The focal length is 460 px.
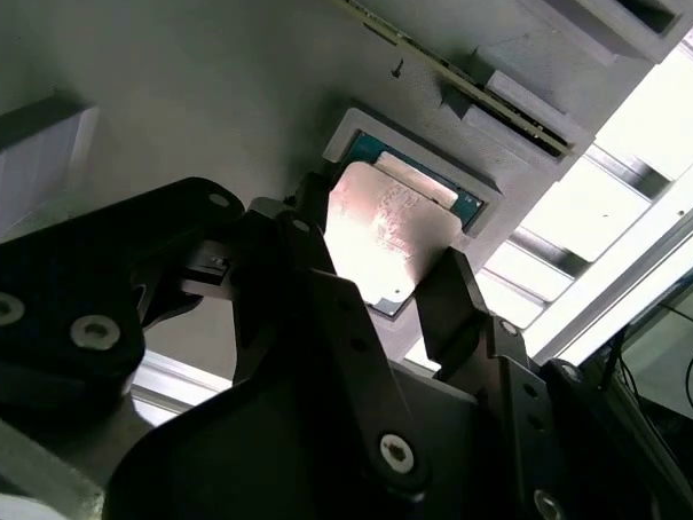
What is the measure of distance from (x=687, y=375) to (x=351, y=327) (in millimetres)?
1457

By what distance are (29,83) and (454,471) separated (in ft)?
0.52

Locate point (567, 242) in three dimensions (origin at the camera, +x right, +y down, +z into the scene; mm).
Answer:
(86, -7, 174)

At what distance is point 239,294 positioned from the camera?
0.11m

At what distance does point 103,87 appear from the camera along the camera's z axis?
0.454 feet

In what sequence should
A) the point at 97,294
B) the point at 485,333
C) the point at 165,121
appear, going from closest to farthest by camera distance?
1. the point at 97,294
2. the point at 485,333
3. the point at 165,121

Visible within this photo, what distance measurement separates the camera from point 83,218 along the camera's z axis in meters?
0.09

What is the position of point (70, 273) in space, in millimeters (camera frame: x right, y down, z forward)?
(-44, 2, 73)

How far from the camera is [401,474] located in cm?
6.2

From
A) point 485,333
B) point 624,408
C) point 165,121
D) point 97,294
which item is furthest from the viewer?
point 624,408

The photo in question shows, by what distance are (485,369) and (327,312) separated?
1.77 inches

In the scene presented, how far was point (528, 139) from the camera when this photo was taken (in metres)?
0.12

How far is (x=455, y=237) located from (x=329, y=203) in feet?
0.14

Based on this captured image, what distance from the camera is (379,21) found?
0.408 feet

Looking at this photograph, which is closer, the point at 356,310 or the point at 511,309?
the point at 356,310

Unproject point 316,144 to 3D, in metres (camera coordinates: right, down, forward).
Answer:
(-0.010, -0.037, 0.148)

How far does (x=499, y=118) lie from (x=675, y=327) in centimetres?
125.4

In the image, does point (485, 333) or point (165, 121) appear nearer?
point (485, 333)

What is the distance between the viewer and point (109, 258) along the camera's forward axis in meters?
0.08

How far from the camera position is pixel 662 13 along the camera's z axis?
0.11m

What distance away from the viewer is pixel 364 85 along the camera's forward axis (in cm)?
13.8

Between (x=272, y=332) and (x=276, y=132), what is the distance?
7.5cm

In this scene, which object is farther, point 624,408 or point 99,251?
point 624,408
